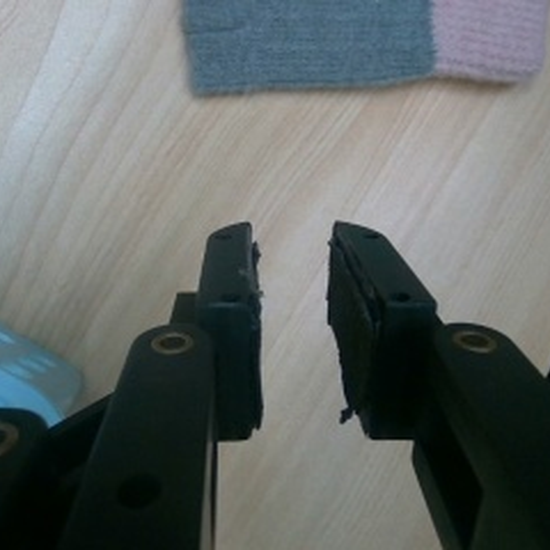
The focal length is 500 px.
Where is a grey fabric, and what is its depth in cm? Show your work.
Position in the image: (271, 44)
Edge pixels: (189, 46), (431, 46)
Span in pixels = 431 - 189 = 242 px
Actual span: about 9.7 cm
Depth = focal length * actual span / span in pixels = 500 * 9.7 / 242 = 20.0 cm
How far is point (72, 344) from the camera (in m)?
0.18
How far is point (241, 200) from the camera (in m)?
0.20
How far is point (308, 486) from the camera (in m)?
0.20
